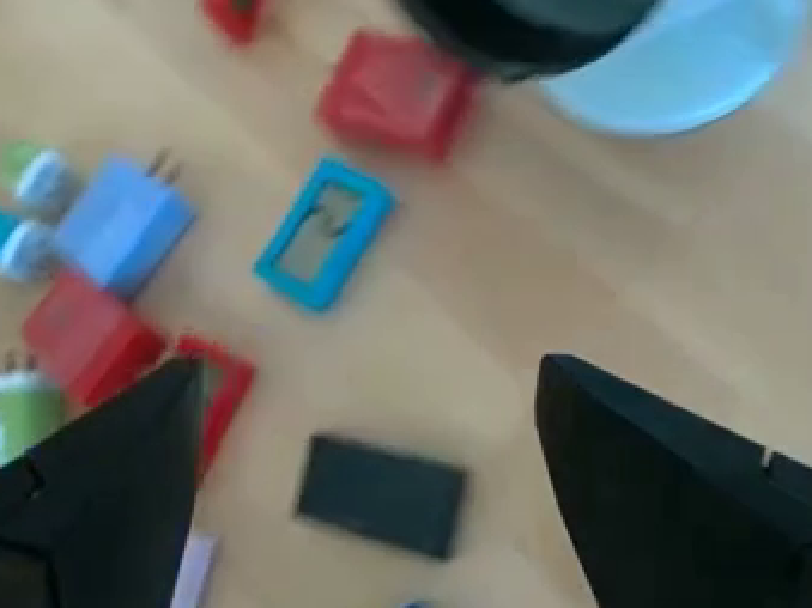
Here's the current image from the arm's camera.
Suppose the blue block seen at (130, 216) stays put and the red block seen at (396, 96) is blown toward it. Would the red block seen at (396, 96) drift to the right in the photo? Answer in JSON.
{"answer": "no"}

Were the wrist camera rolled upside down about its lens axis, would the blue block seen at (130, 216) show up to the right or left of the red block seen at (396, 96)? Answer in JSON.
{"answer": "right"}

